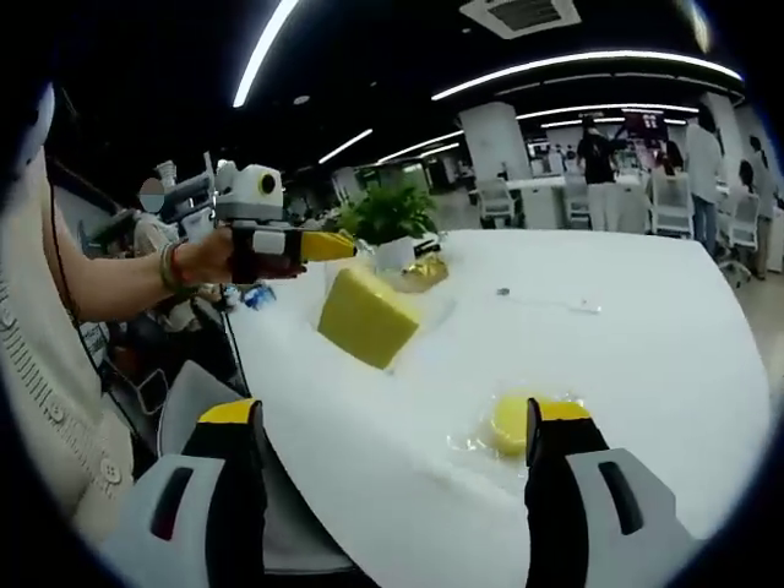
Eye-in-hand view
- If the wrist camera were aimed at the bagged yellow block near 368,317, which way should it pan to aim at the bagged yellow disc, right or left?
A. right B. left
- A
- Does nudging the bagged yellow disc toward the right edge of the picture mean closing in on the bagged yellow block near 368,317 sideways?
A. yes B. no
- B
